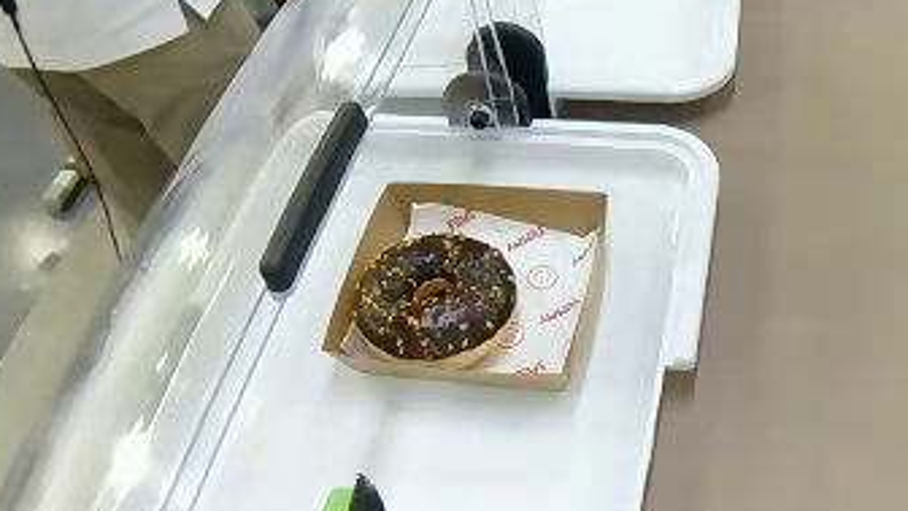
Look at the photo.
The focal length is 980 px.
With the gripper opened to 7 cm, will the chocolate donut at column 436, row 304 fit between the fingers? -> Nope.
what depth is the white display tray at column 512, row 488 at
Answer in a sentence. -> It's 48.0 cm away.
